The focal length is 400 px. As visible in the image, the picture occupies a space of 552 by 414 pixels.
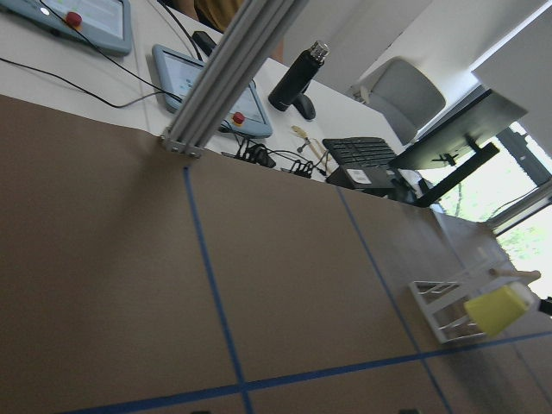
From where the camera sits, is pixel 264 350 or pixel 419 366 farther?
pixel 419 366

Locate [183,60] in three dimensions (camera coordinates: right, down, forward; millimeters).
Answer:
(-232, -370, 998)

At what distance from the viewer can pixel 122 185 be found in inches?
21.72

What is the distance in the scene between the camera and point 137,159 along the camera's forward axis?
59.8 centimetres

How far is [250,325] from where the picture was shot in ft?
1.849

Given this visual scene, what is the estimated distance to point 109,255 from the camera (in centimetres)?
48.1

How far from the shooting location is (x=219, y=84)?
575 millimetres

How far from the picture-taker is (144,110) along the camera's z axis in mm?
835

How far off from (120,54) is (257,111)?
0.384m

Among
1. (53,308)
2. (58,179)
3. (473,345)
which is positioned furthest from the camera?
(473,345)

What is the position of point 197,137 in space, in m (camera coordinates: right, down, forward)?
(-0.128, -0.117, 0.655)

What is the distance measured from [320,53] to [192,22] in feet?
1.304

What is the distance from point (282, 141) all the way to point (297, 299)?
2.033ft

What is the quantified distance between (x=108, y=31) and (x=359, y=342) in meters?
0.808

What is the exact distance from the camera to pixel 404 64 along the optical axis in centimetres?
236.7

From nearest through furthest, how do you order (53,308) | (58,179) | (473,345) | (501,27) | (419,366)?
(53,308) → (58,179) → (419,366) → (473,345) → (501,27)

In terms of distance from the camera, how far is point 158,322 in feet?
1.555

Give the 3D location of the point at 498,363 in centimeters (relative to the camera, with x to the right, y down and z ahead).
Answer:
(56.2, 38.9, 100.8)

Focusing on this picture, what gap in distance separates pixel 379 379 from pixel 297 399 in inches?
7.98

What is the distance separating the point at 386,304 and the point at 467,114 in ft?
1.720

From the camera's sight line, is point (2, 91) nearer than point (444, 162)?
Yes

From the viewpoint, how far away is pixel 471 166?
121.1cm

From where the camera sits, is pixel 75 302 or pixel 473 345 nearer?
pixel 75 302
